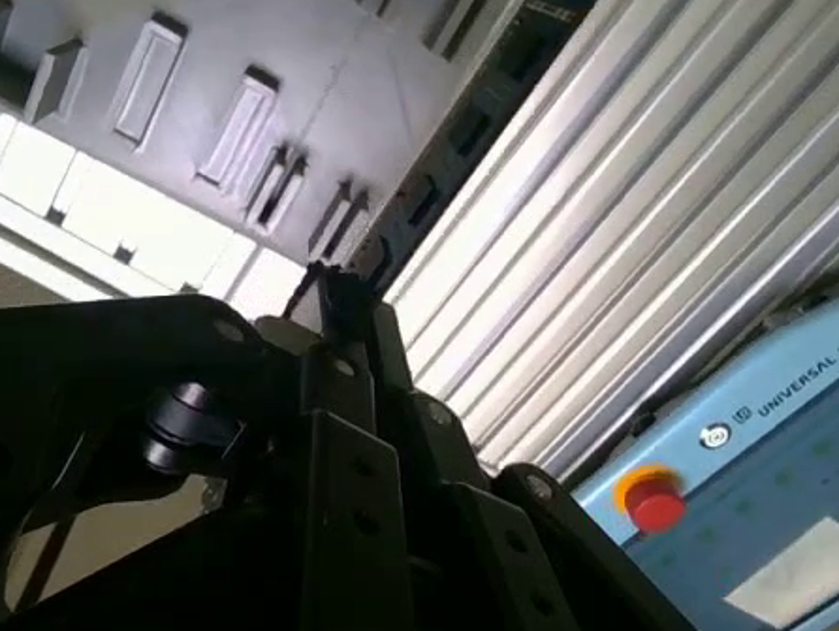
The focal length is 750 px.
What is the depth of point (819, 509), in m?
0.436
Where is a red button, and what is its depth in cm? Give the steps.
Position in the image: (655, 505)
Edge pixels: (641, 480), (667, 528)
Apparent size = √((667 - 641)² + (528 - 480)²) = 55 px
Physical size ≈ 3.0 cm
Distance = focal length · physical size / apparent size = 750 · 3.0 / 55 = 40.9 cm
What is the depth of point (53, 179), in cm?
37.6
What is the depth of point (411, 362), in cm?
42.9
